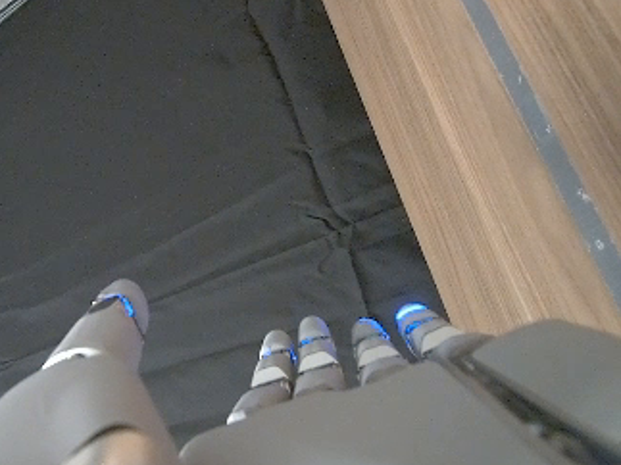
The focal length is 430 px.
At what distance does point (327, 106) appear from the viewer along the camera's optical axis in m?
0.67

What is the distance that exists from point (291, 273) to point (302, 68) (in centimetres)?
29.3

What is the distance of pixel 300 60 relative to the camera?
70.2cm

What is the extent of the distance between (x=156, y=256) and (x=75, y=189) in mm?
227

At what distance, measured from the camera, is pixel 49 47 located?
2.771ft

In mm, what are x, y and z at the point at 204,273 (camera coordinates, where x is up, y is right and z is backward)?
(-59, -166, -651)

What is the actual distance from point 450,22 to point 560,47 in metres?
0.10

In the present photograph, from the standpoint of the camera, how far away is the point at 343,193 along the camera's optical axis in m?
0.64

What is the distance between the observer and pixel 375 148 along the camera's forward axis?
64.3 centimetres

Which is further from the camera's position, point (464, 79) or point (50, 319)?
point (50, 319)

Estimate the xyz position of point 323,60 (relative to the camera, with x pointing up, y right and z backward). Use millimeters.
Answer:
(233, 11, -693)

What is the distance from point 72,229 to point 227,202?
31.1cm

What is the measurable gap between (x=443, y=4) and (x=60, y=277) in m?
0.68

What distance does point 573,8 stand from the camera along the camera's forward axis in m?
0.22

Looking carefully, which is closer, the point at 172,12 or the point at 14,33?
the point at 172,12

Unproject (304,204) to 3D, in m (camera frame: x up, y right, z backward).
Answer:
(0.036, -0.013, -0.645)

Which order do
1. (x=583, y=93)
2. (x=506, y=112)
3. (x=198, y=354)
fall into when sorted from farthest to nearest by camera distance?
(x=198, y=354) → (x=506, y=112) → (x=583, y=93)

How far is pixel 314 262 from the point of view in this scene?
0.62 meters

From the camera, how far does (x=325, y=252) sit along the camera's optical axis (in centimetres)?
62.2

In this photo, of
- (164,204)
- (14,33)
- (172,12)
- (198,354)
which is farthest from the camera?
(14,33)

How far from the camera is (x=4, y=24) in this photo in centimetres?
89.7

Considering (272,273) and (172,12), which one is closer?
(272,273)

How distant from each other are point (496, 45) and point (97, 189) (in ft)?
2.17
